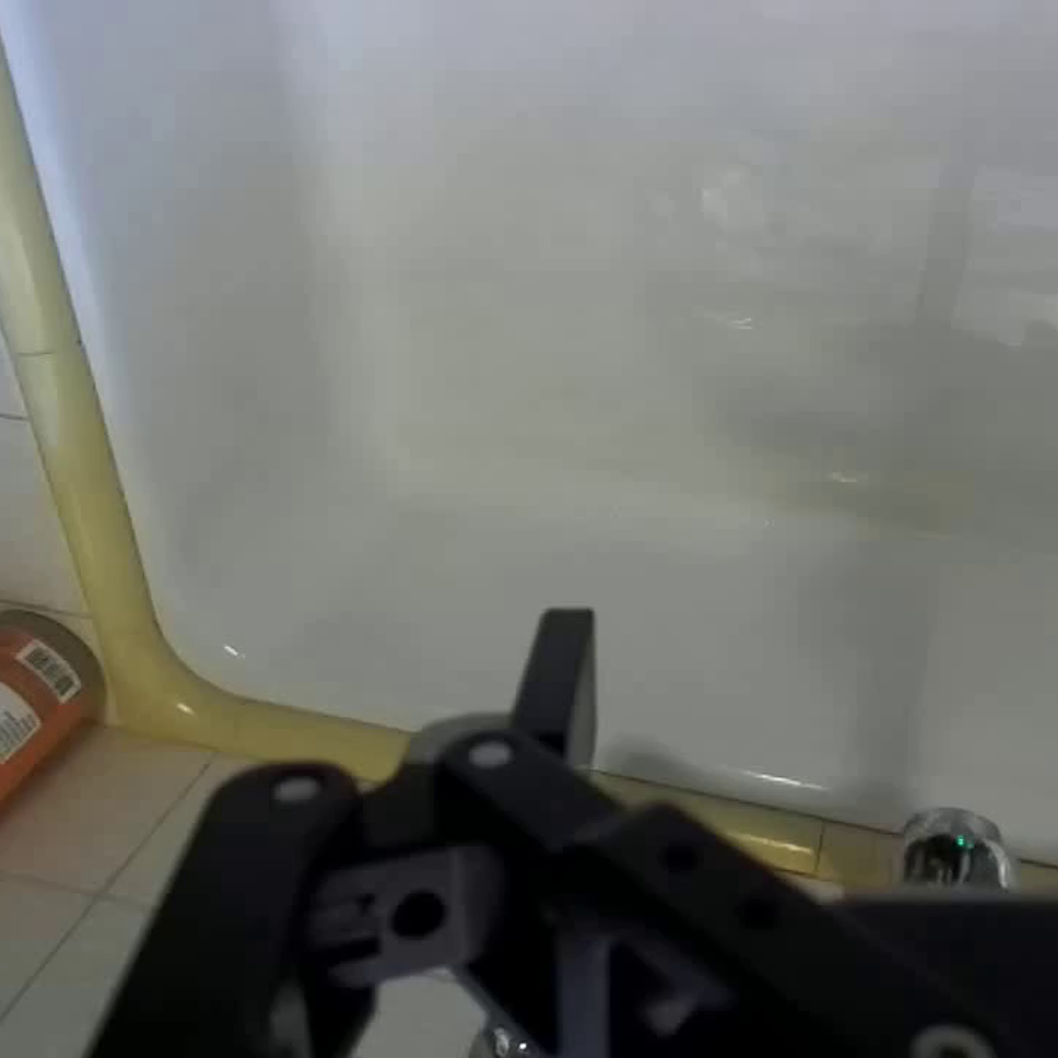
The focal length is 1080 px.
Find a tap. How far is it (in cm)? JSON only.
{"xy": [955, 848], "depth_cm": 23.0}
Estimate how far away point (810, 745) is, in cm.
53.1
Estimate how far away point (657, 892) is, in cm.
8.7
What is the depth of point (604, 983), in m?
0.099
